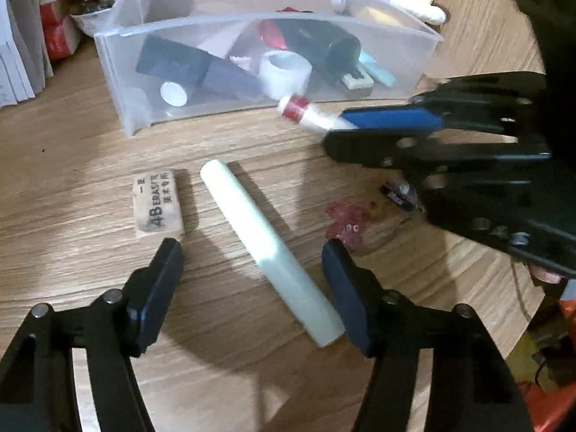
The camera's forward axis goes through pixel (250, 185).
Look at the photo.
(1) Report x, y, z in meters for the white tube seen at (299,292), relative to the camera, with axes x forward, y left, z up.
Solution: (0.104, -0.020, -0.049)
